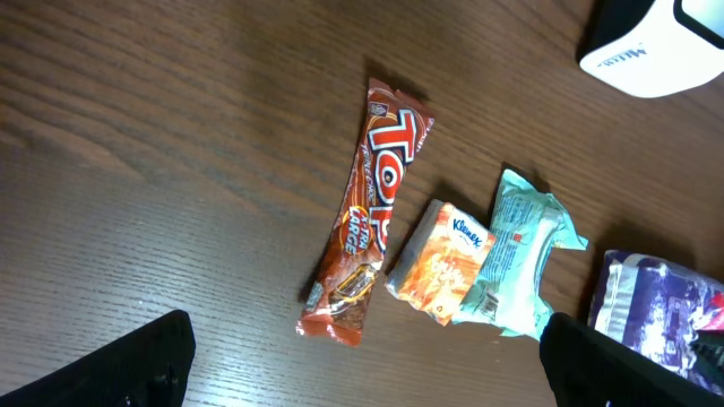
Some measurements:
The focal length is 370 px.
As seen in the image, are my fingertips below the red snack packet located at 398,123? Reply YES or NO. YES
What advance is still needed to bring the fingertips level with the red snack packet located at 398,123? roughly 6in
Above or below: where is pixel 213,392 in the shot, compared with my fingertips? below
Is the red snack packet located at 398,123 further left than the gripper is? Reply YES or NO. NO
